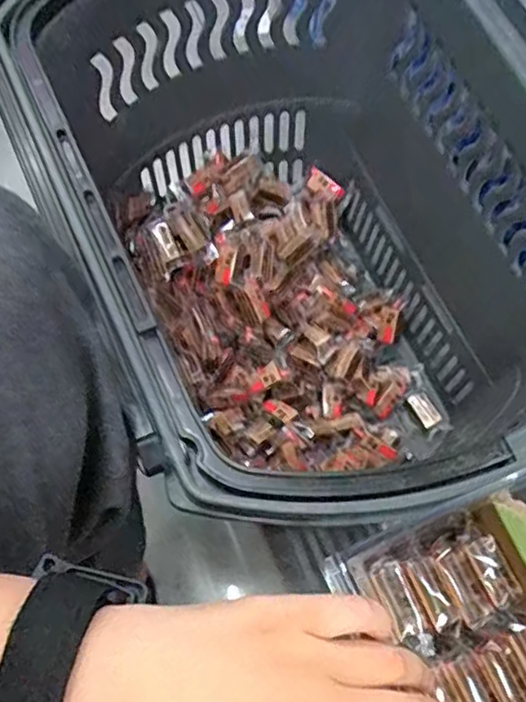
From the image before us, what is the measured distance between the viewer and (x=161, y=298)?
0.674m

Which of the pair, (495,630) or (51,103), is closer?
(495,630)

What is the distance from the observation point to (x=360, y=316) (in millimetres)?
737

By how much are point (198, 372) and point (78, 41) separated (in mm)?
292

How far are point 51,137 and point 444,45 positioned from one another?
0.323 meters

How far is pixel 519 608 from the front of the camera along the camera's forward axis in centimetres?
32.5

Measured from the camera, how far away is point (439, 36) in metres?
0.561

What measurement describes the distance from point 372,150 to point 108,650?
24.91 inches

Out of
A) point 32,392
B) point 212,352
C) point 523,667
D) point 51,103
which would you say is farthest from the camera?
point 212,352

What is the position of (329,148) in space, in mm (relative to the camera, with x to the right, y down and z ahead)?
(72, -222, 758)

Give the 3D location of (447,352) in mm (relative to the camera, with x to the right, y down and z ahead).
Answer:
(196, 6, 692)

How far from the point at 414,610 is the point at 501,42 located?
0.406m

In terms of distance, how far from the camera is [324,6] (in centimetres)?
62.6

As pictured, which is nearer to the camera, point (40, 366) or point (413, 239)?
point (40, 366)

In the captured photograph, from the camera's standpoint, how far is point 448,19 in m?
0.542

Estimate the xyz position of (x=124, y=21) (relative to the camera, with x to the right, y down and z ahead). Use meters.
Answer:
(-0.115, -0.263, 0.556)

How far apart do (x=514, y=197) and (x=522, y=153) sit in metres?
0.035

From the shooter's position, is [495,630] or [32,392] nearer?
[32,392]

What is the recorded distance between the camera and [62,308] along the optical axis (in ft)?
0.901

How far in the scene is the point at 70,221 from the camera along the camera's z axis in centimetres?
41.4

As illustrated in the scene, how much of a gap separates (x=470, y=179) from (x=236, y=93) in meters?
0.254

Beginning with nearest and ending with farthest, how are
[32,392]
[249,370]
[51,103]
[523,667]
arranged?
[32,392]
[523,667]
[51,103]
[249,370]

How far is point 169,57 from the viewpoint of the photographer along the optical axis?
61.4 centimetres
